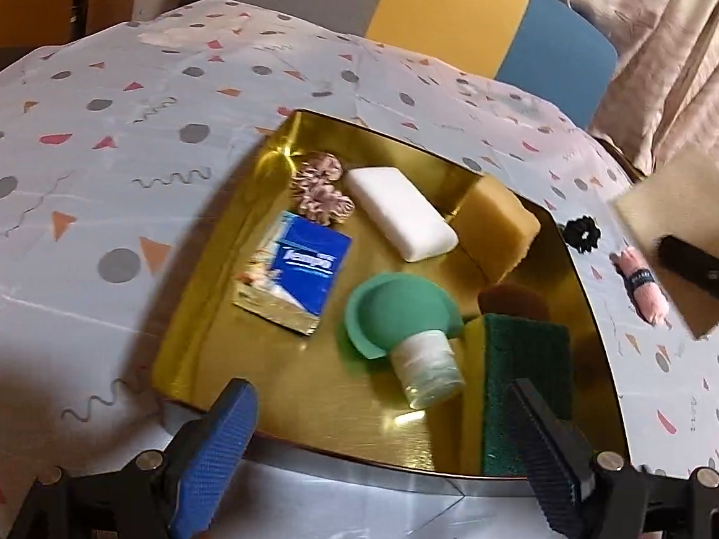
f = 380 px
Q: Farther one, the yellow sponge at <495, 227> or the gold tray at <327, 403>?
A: the yellow sponge
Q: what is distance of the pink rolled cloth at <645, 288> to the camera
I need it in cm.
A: 45.4 cm
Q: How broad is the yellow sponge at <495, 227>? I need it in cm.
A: 7.5 cm
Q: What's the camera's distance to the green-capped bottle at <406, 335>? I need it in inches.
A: 8.6 in
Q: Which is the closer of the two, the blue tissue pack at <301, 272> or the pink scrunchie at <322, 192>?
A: the blue tissue pack
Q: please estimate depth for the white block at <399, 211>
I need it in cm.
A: 30.2 cm
